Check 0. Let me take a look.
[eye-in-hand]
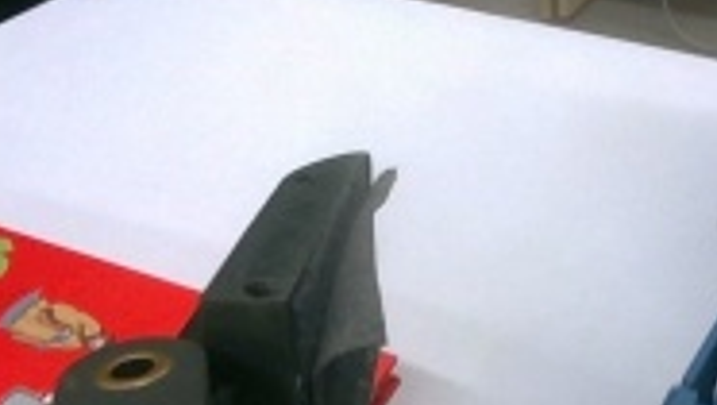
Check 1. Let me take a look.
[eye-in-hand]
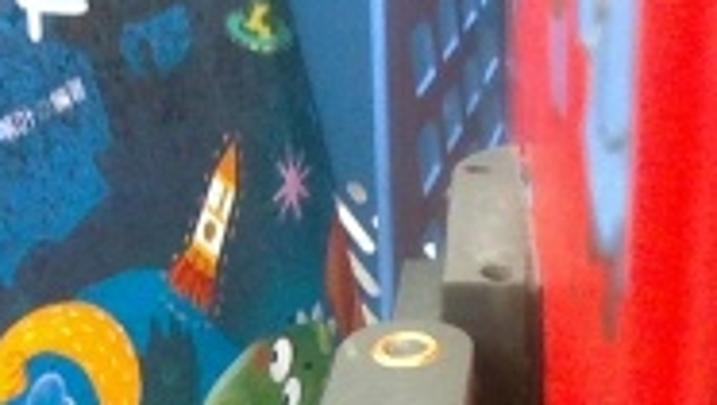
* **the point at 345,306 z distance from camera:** 27.9 cm.
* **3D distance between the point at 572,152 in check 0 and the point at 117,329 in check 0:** 20.3 cm.
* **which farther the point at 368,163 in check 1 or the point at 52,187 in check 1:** The point at 368,163 in check 1.
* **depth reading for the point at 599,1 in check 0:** 188.4 cm.
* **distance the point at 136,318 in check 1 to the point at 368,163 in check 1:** 9.5 cm.
